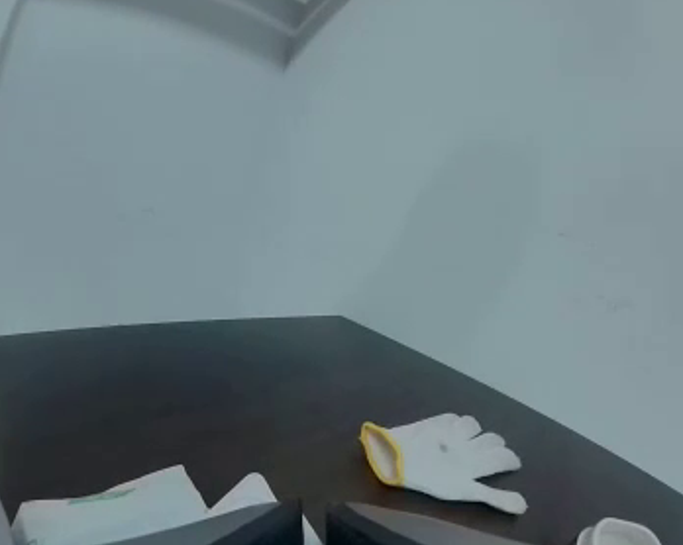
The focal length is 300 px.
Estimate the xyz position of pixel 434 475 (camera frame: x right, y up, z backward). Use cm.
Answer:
(9.3, -18.4, -23.1)

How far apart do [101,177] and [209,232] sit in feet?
1.220

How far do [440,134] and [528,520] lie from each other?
76.9 centimetres

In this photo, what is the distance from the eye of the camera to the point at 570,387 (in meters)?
0.467

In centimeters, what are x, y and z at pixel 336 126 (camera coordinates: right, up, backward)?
(-1.0, 46.8, -95.3)

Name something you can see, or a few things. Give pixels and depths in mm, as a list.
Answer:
- yellow cuff [373, 451]: 241 mm

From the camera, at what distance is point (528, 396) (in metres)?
0.510

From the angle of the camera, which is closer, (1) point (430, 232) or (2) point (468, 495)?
(2) point (468, 495)

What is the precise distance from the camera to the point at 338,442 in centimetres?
26.9

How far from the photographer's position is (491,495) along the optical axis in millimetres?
215

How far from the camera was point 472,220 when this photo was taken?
25.57 inches

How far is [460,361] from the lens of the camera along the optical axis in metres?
0.615

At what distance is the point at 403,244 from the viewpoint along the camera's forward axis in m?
0.751

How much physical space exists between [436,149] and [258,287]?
68.3 cm

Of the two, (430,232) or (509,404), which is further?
(430,232)

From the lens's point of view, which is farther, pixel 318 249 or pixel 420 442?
pixel 318 249

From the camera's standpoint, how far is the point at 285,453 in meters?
0.233

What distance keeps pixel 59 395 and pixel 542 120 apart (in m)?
0.918
